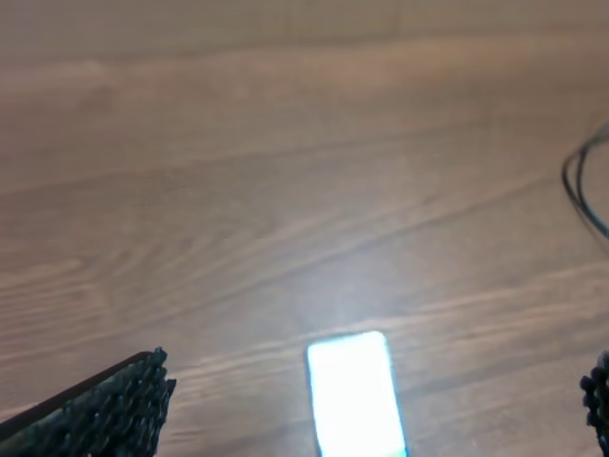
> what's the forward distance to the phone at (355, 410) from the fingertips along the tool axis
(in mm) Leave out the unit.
189
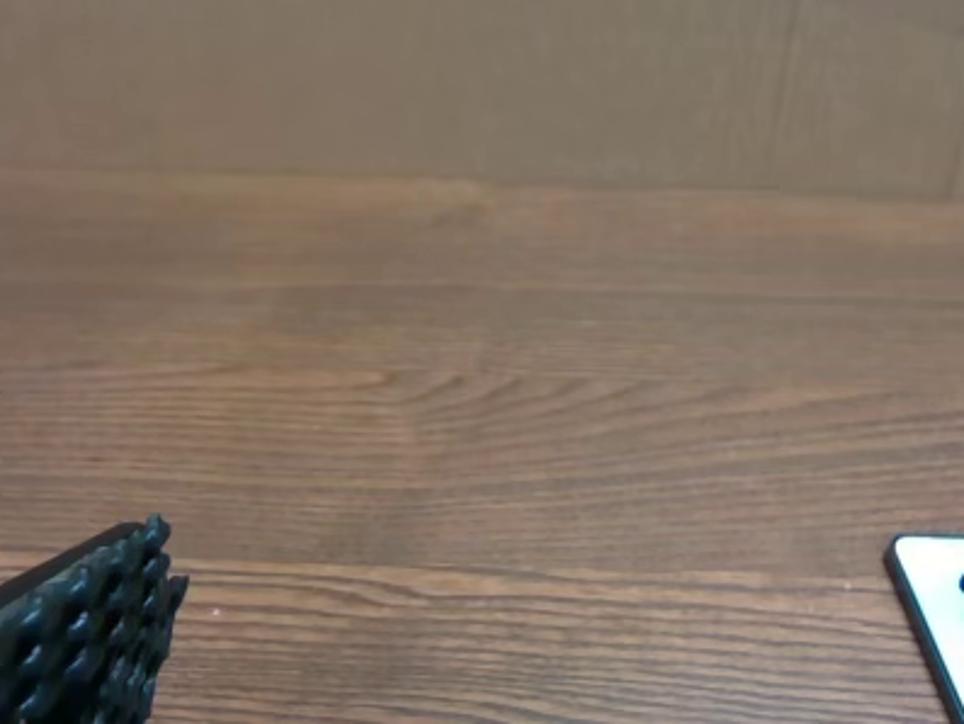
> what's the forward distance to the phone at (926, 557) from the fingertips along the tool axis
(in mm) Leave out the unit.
156
